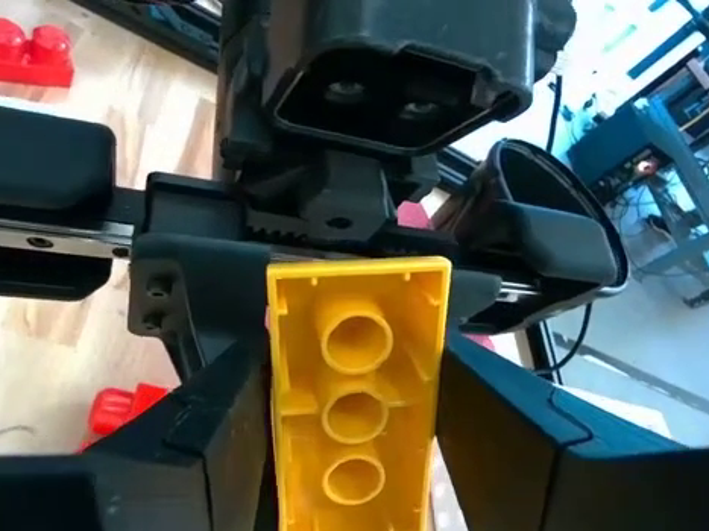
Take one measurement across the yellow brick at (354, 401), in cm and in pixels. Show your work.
True size ≈ 3.1 cm
Endpoints: (270, 404), (435, 399)
Size in the image = √((435 - 270)² + (404 - 399)²) = 165 px
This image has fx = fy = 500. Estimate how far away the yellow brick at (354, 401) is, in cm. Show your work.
Depth = focal length · true size / size in the image = 500 · 3.1 / 165 = 9.4 cm
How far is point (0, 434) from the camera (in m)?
0.262
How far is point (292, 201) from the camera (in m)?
0.130
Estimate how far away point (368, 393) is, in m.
0.091
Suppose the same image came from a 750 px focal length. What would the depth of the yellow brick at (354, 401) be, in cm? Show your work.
Depth = focal length · true size / size in the image = 750 · 3.1 / 165 = 14.1 cm
